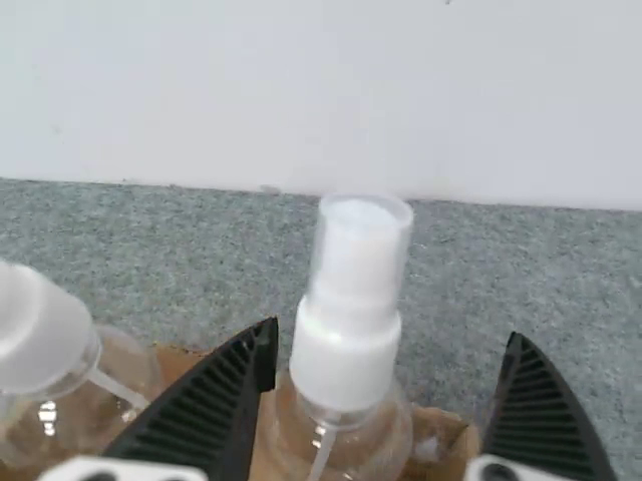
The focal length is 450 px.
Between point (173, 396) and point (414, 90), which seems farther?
point (414, 90)

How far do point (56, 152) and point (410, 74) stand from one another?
0.969 feet

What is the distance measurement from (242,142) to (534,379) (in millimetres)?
322

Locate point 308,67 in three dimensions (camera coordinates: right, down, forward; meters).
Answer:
(-0.016, -0.128, 0.333)

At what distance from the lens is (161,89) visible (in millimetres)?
343

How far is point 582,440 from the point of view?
77mm

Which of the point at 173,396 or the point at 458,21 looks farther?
the point at 458,21

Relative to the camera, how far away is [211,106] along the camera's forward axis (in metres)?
0.35

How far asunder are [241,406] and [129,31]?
1.005ft

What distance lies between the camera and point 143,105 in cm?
35.2

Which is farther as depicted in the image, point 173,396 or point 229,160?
point 229,160

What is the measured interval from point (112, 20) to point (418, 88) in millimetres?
221

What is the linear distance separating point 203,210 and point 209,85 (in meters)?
0.11

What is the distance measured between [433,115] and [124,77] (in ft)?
0.78

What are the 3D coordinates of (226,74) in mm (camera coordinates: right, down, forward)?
(-77, -124, 337)

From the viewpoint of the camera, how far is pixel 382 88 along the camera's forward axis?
0.34 meters

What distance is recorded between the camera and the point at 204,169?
39.2cm

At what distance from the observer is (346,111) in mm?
357

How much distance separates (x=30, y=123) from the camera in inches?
14.16

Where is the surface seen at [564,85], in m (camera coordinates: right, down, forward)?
(0.177, -0.118, 0.343)

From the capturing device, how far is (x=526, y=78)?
33.9cm
